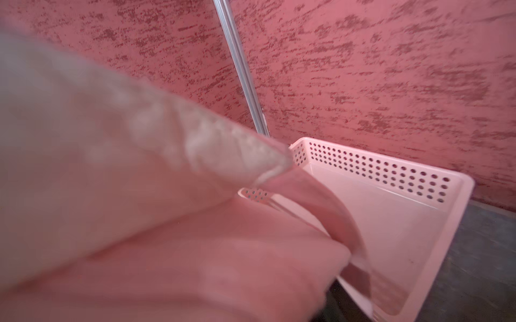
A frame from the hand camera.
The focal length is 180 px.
Current distance from fingertips to the pink perforated basket seen at (390, 222), in cm? Answer in a sentence. Answer: The pink perforated basket seen at (390, 222) lies roughly 36.3 cm from the fingertips.
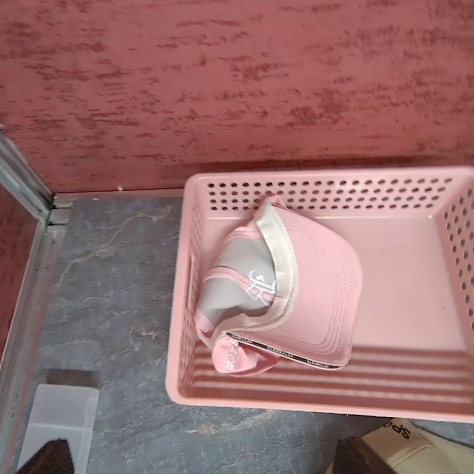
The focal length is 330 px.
Current distance from fingertips to the pink cap seen at (306, 289), in cm? Answer in a sentence. Answer: The pink cap seen at (306, 289) lies roughly 33.5 cm from the fingertips.
